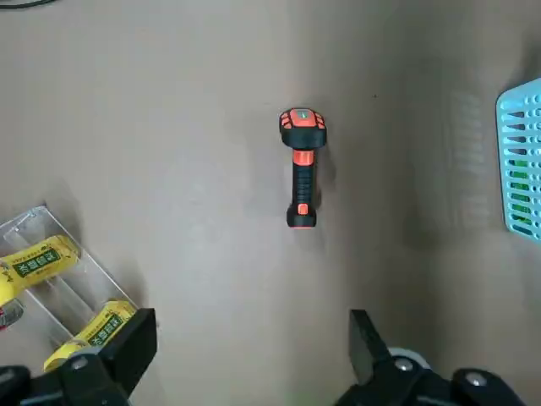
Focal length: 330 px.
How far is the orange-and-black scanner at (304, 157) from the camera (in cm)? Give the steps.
Physical span ≈ 18.6 cm
Opposite edges: (301, 108), (309, 227)
Span in the image = √((309 − 301)² + (227 − 108)²) = 119 px
Distance from the camera = focal length × physical span ÷ span in the image = 330 × 18.6 ÷ 119 = 51.6 cm
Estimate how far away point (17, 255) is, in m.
0.481
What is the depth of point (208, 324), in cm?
61.8
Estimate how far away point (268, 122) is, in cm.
56.4
